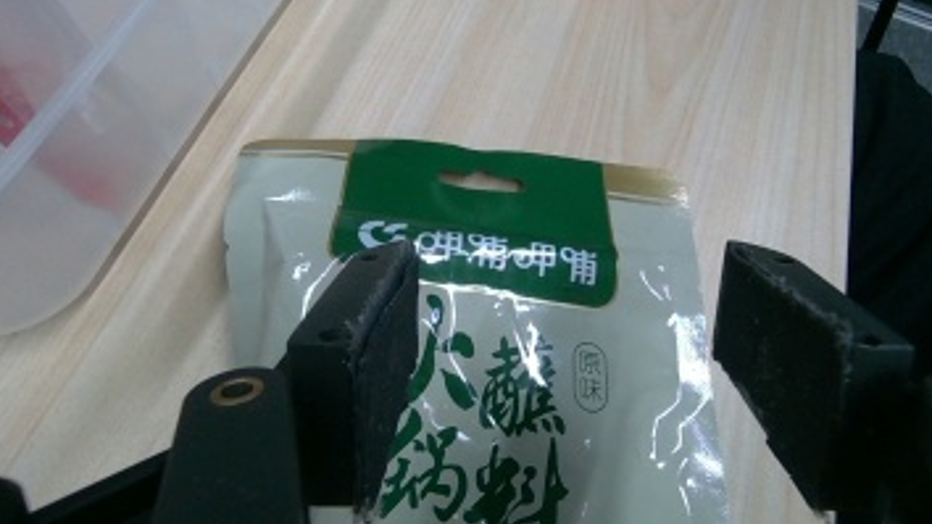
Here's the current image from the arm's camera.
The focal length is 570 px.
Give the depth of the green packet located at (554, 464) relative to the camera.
130 mm.
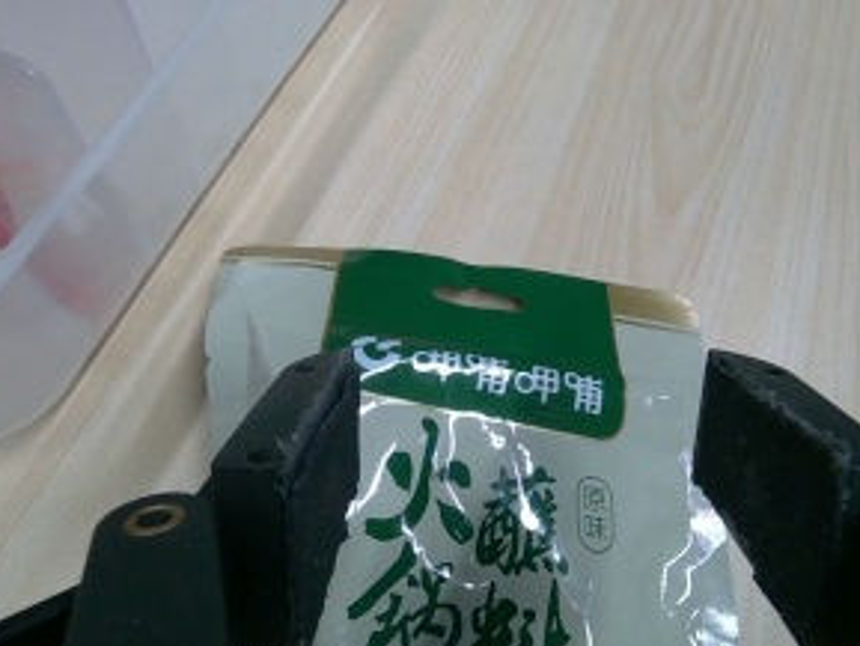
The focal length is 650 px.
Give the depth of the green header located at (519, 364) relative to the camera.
156 mm.
